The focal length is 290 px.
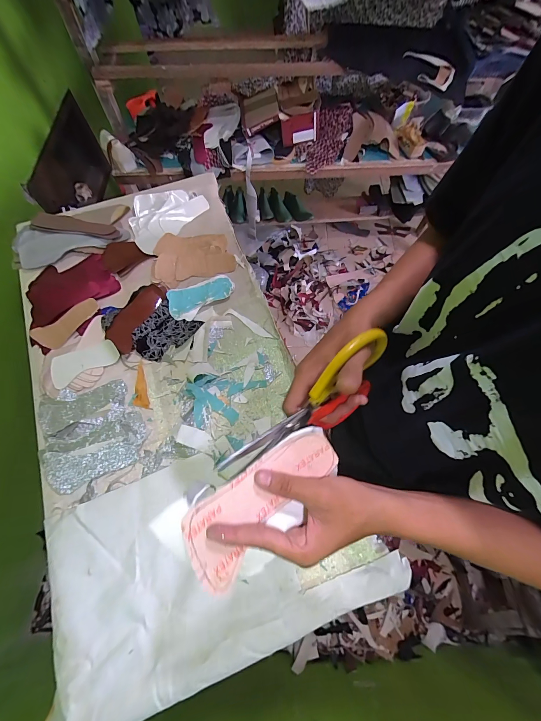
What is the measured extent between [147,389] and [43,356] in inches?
11.12

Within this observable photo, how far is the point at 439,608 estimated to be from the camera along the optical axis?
1.123 meters

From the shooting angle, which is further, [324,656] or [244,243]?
[244,243]

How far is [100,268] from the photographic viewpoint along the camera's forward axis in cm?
82.0

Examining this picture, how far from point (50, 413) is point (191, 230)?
61.7cm

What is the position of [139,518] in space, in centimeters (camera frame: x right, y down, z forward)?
(-26.5, 31.9, 59.0)

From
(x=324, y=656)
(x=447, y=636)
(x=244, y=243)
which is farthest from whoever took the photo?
(x=244, y=243)

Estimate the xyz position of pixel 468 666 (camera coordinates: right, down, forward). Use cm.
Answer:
(65.6, 101.4, 96.8)

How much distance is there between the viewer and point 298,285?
170.2 cm

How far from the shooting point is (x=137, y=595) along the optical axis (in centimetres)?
54.6

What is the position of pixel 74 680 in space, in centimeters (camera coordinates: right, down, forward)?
(-32.8, 53.7, 49.0)

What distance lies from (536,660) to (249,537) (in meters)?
1.476

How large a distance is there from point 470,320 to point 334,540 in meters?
0.220

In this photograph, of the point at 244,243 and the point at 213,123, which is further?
the point at 244,243

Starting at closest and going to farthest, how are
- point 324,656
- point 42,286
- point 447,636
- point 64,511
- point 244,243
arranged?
point 64,511 < point 42,286 < point 324,656 < point 447,636 < point 244,243

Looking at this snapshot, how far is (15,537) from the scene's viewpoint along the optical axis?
1.121 meters

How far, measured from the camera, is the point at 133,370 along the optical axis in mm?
711

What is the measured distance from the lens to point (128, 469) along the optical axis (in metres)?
0.627

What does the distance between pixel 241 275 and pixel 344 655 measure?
1.292 meters

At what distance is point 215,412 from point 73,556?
0.375 m

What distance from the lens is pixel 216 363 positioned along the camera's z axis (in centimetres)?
72.0

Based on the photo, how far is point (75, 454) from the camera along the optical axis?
611 mm
